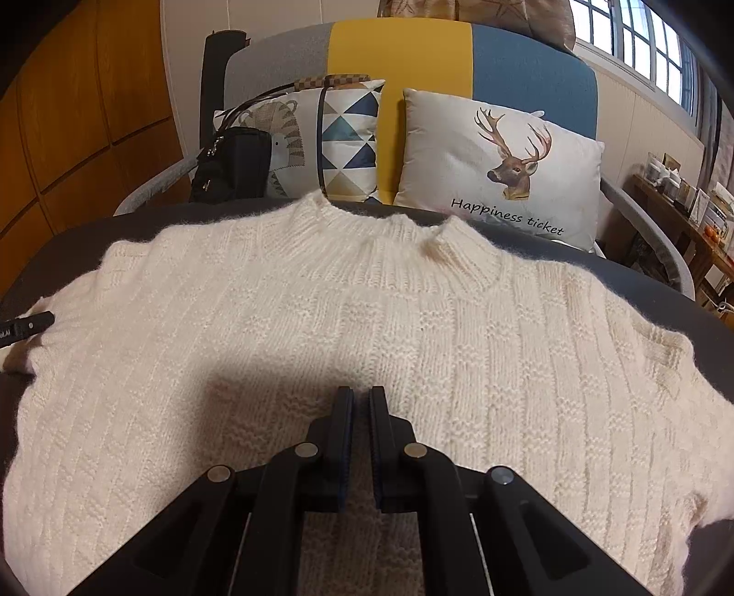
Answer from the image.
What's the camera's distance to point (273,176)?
about 62.1 cm

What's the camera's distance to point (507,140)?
about 44.3 cm

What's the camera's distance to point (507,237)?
about 20.4 cm

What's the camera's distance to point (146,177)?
about 85.8 cm

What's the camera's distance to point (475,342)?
about 13.9 cm

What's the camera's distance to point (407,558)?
about 7.8 cm

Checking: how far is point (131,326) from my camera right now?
about 14.9 cm

